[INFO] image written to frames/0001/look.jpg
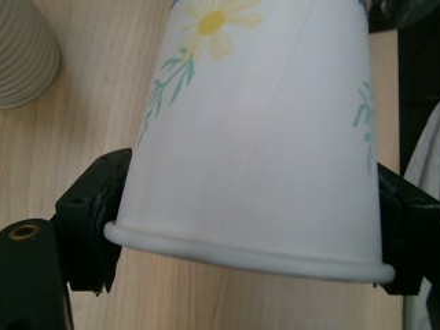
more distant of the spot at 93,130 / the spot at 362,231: the spot at 93,130
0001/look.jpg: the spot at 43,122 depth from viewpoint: 18 cm
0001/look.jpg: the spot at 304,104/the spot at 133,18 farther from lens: the spot at 133,18
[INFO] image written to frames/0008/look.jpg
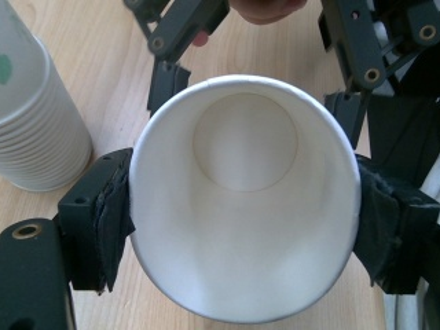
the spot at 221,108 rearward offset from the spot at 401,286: 7 cm
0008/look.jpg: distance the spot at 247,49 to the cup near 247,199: 20 cm
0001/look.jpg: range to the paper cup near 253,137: 6 cm
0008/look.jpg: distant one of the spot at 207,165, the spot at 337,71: the spot at 337,71
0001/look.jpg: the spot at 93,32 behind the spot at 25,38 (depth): 5 cm
